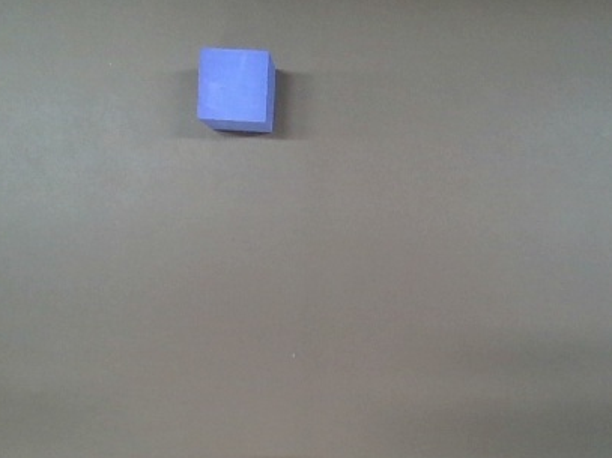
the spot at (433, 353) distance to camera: 56 centimetres.
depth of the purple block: 51 centimetres.
